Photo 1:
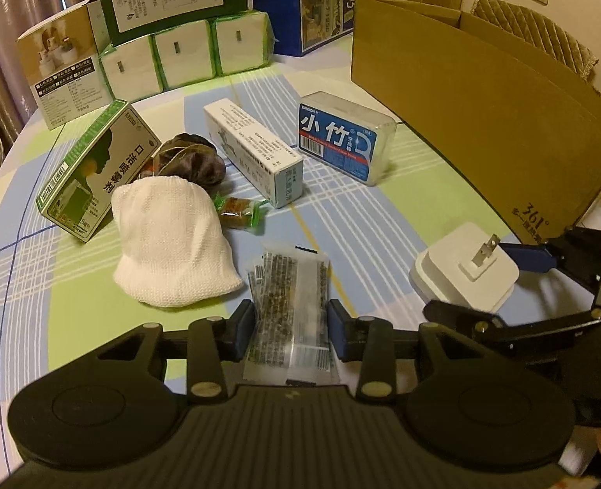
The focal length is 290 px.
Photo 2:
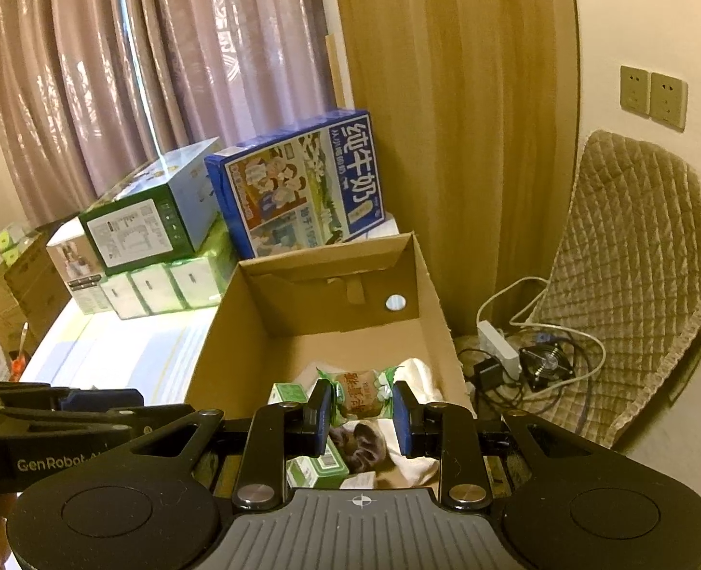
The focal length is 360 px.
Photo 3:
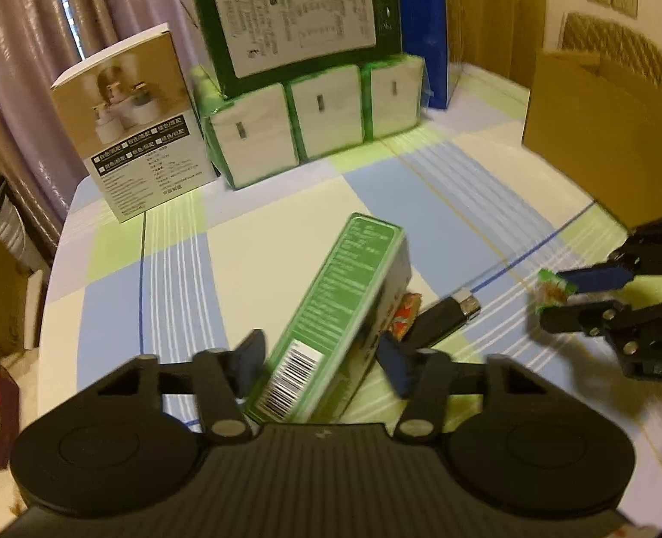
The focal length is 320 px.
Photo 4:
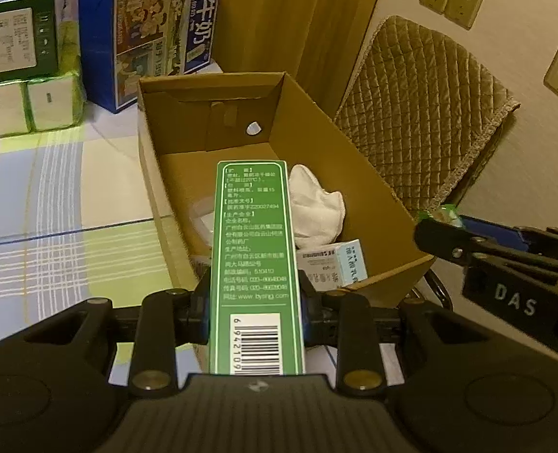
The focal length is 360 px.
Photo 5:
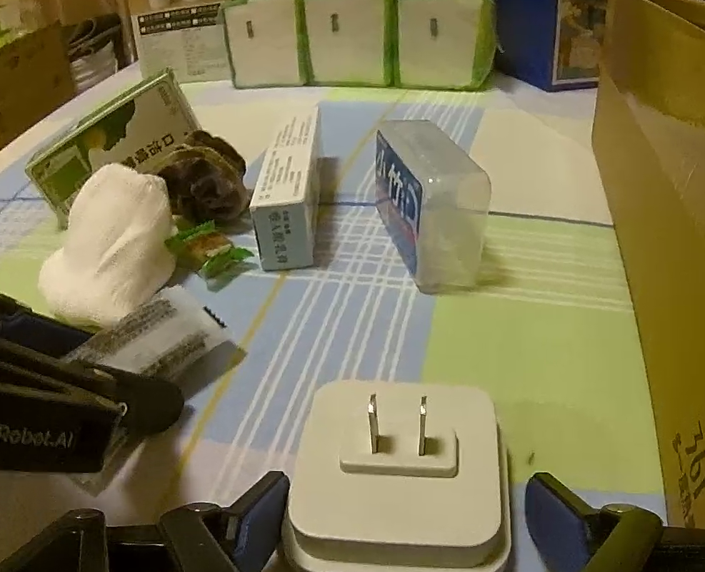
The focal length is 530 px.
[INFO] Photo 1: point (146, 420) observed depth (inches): 1.8
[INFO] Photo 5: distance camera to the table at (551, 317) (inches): 8.8
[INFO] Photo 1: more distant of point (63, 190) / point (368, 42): point (368, 42)
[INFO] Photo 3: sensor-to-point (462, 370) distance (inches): 3.6
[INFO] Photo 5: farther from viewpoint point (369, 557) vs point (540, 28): point (540, 28)
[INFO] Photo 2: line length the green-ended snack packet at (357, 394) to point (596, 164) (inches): 26.8
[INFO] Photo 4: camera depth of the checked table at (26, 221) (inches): 14.6
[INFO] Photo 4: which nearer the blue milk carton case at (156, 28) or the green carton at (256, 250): green carton
